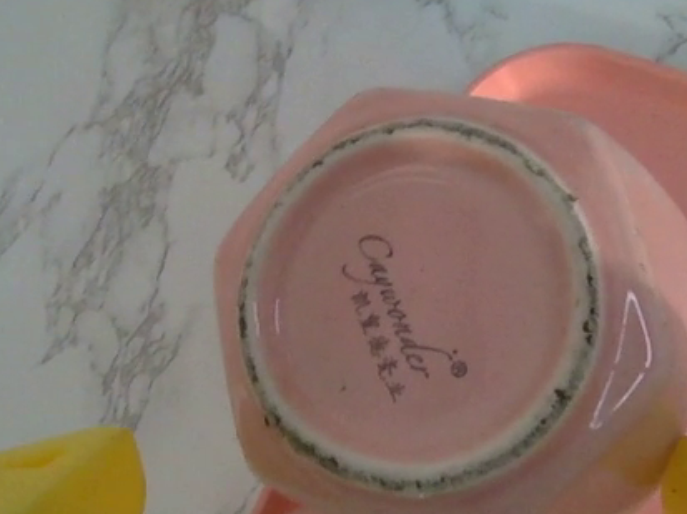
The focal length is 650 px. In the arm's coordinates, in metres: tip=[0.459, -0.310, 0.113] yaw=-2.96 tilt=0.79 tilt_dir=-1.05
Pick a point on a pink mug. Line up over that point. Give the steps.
Pink mug: pixel (433, 320)
Where the gripper would land: (403, 467)
Offset right in the picture ≈ 0.010 m
Offset up in the picture ≈ 0.019 m
Picture right, in the arm's axes = (cos(yaw), sin(yaw)) = (cos(-2.96), sin(-2.96)) = (-0.984, -0.181)
Picture up, in the arm's axes = (-sin(yaw), cos(yaw)) = (0.181, -0.984)
Move = offset right * picture right + offset up * picture up = 0.010 * (-0.984, -0.181) + 0.019 * (0.181, -0.984) = (-0.006, -0.021) m
Goal = tip + move = (0.459, -0.310) + (-0.006, -0.021) = (0.453, -0.331) m
Length of the move = sqrt((-0.006)^2 + (-0.021)^2) = 0.022 m
Lined up to begin with (within 0.02 m)? 0.022 >= 0.02, so no
